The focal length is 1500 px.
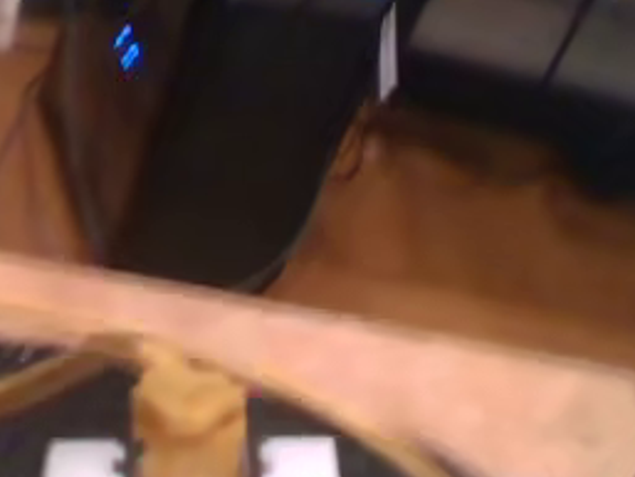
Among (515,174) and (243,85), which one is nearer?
(243,85)

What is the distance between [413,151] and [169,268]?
2.546 feet

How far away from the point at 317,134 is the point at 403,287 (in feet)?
1.57

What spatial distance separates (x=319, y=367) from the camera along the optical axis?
2.550 ft

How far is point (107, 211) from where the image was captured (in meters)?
1.97

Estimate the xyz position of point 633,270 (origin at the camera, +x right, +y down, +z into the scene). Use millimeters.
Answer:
(531, 52, 2596)

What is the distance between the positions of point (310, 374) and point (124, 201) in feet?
3.82

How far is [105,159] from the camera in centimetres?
201.3

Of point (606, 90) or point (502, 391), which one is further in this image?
point (606, 90)

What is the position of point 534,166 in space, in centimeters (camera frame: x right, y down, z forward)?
(39.3, -13.1, 275.6)

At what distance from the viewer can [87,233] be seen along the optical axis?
2.04 meters

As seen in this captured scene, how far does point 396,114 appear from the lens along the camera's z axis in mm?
2715

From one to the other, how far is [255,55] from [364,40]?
13.7cm

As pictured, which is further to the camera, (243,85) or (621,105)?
(621,105)

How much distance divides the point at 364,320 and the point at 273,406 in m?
1.56

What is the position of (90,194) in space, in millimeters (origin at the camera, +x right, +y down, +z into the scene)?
(-312, -60, 2053)

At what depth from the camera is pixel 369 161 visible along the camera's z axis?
2.55 m

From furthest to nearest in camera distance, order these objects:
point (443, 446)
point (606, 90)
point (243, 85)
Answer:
point (606, 90) → point (243, 85) → point (443, 446)

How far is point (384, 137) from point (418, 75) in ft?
0.40

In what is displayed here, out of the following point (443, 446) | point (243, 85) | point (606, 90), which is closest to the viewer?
point (443, 446)

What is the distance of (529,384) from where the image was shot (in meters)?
0.83

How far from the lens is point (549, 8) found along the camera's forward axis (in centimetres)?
241.4

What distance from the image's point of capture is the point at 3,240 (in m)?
2.01
